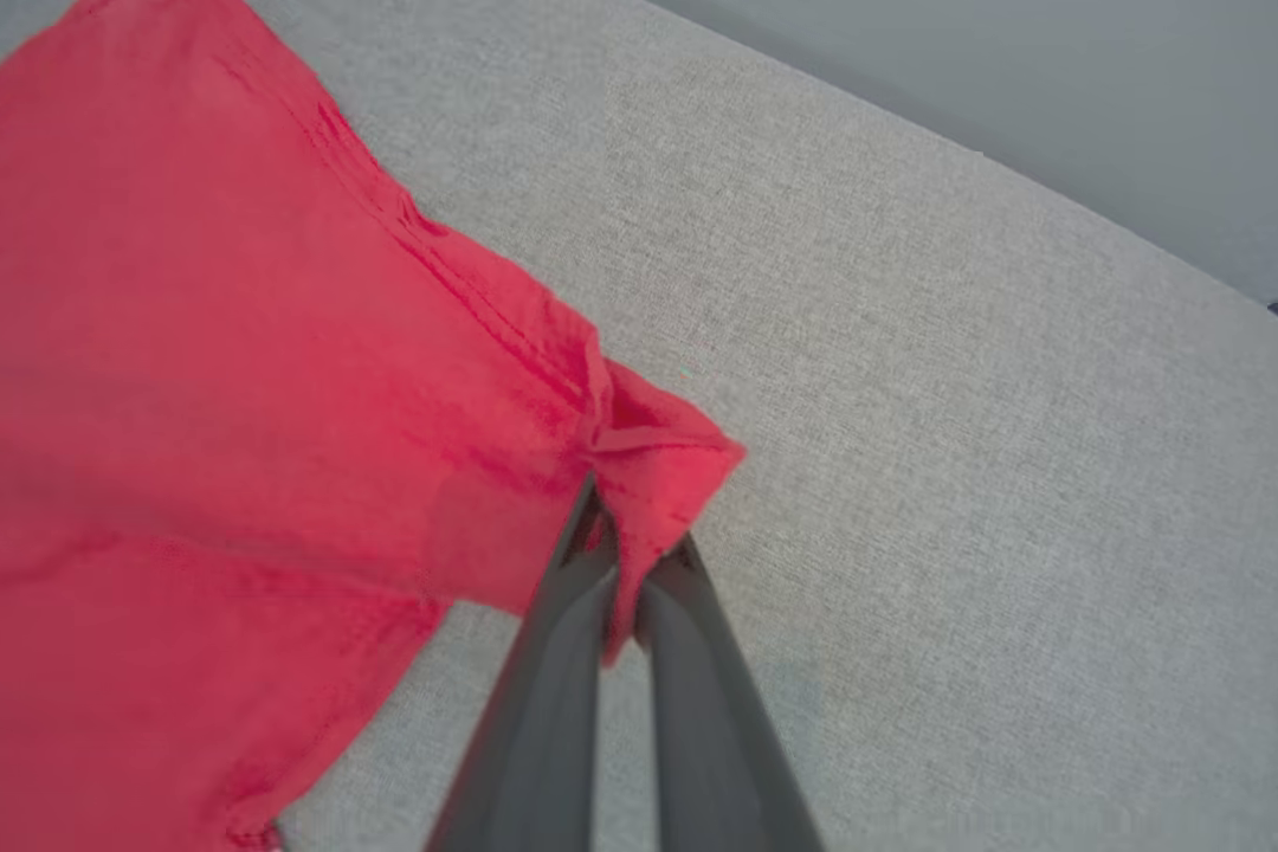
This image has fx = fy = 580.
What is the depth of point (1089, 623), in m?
0.21
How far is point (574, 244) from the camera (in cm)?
22.2
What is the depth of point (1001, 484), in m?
0.22
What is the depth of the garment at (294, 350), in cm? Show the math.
True size ≈ 26.8 cm
Opposite edges: (294, 57), (294, 795)
Apparent size = 795 − 57 = 738 px
Distance = focal length × true size / apparent size = 580 × 26.8 / 738 = 21.1 cm
